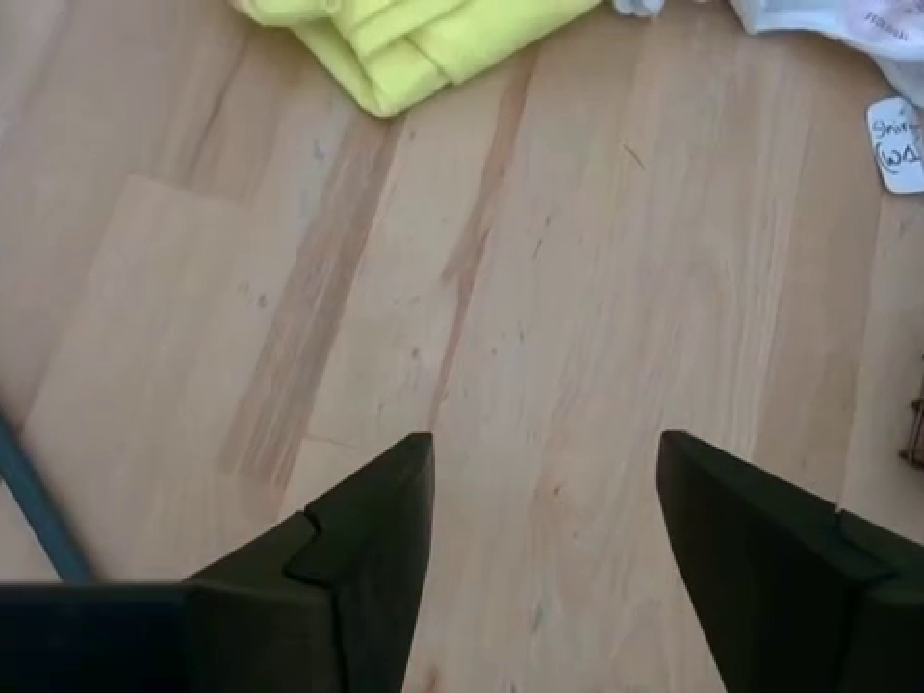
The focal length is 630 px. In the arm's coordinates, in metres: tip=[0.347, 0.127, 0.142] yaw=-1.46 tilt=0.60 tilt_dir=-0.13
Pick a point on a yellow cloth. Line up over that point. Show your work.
Yellow cloth: at (397, 49)
Where the gripper would land: (450, 473)
Gap right in the image ~ -0.026 m
Gap up in the image ~ 0.169 m
Image right, in the arm's axes = (cos(yaw), sin(yaw)) = (cos(-1.46), sin(-1.46)) = (0.111, -0.994)
Image up, in the arm's axes = (-sin(yaw), cos(yaw)) = (0.994, 0.111)
Move = gap right * image right + gap up * image up = -0.026 * (0.111, -0.994) + 0.169 * (0.994, 0.111) = (0.165, 0.045) m
Goal = tip + move = (0.347, 0.127) + (0.165, 0.045) = (0.512, 0.172) m
Distance to move = sqrt(0.165**2 + 0.045**2) = 0.171 m
Lined up before the move (within 0.02 m)? 0.171 >= 0.02, so no
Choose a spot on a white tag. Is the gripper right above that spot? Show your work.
White tag: at (894, 124)
Where the gripper would land: (450, 473)
Gap right in the image ~ 0.227 m
Gap up in the image ~ 0.176 m
Image right, in the arm's axes = (cos(yaw), sin(yaw)) = (cos(-1.46), sin(-1.46)) = (0.111, -0.994)
Image up, in the arm's axes = (-sin(yaw), cos(yaw)) = (0.994, 0.111)
Move = gap right * image right + gap up * image up = 0.227 * (0.111, -0.994) + 0.176 * (0.994, 0.111) = (0.200, -0.206) m
Goal = tip + move = (0.347, 0.127) + (0.200, -0.206) = (0.547, -0.079) m
Distance to move = sqrt(0.200**2 + (-0.206)**2) = 0.287 m
Lined up (within 0.02 m)? 0.287 >= 0.02, so no
